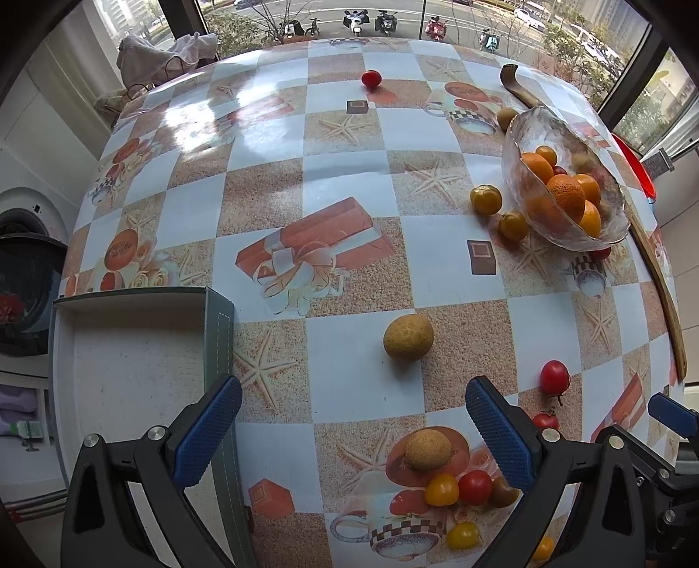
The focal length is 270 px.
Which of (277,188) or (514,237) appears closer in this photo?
(514,237)

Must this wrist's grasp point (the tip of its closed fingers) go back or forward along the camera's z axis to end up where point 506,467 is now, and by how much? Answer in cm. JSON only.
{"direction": "back", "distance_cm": 6.5}

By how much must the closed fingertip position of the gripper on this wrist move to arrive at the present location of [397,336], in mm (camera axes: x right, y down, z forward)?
(24, -15, 9)

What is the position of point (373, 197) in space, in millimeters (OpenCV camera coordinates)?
(15, -72, 182)

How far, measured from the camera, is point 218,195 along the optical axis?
0.188 m

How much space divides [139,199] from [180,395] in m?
0.198

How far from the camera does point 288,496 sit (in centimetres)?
13.5

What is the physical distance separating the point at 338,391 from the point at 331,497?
2.82 inches

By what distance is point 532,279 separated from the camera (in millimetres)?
165

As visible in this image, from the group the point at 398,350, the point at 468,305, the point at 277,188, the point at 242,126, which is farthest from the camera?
the point at 242,126

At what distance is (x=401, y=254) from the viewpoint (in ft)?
0.561

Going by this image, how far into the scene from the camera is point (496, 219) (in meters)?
0.176

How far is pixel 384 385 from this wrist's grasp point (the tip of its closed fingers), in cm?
3.3

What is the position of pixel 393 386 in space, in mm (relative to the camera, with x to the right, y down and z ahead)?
(24, 52, 152)

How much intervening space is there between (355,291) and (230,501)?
6.09 inches

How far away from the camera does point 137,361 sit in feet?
0.504

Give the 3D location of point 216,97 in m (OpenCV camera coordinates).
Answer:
(-0.165, -0.244, 0.227)

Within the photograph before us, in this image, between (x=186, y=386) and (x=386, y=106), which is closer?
(x=186, y=386)

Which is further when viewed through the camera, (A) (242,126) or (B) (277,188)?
(A) (242,126)

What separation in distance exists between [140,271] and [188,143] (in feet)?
0.470

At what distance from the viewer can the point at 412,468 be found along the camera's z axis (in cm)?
13.8

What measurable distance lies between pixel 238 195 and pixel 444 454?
22.7 cm

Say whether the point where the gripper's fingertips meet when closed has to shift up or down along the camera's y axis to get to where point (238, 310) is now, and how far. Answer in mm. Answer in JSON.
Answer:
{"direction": "up", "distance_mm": 27}

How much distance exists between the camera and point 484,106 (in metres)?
0.211

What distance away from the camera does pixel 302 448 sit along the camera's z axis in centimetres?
14.3

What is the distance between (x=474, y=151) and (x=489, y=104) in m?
0.101

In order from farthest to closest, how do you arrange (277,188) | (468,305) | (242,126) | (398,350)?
(242,126)
(277,188)
(468,305)
(398,350)
